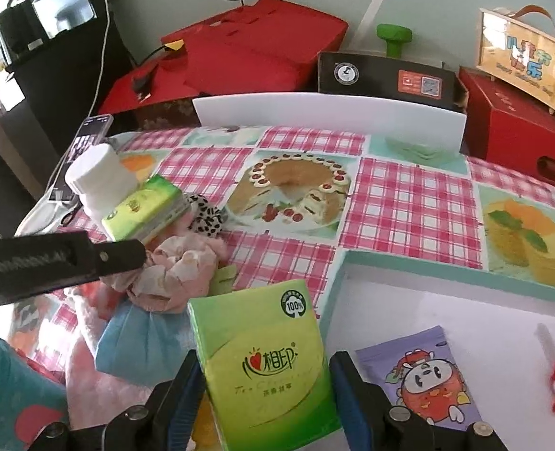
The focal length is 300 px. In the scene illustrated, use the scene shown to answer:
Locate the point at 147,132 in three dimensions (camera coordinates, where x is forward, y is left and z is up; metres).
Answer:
(0.450, 0.215, 0.166)

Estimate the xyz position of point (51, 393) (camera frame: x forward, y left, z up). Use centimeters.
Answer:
(13.9, 16.5, -11.3)

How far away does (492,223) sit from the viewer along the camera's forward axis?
8.57 inches

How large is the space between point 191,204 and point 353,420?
0.196m

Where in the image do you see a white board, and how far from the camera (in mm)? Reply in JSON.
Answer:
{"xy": [327, 117], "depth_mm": 377}

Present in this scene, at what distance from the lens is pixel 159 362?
0.151 m

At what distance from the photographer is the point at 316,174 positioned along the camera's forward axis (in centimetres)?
29.1

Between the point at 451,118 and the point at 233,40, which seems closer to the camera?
the point at 451,118

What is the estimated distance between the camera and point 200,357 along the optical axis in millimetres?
87

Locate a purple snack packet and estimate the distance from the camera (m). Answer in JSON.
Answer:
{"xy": [427, 377], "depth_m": 0.128}

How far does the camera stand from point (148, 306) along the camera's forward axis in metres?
0.167

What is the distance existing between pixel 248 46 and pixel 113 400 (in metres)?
0.435

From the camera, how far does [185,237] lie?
8.22 inches

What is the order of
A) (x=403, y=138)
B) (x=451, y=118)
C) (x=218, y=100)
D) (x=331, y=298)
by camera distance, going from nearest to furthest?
1. (x=331, y=298)
2. (x=451, y=118)
3. (x=403, y=138)
4. (x=218, y=100)

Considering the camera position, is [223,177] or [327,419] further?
[223,177]

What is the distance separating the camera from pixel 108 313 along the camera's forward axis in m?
0.168

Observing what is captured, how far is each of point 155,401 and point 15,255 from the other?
67mm

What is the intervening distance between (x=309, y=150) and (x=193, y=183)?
133 millimetres

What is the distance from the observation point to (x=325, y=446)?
127 millimetres
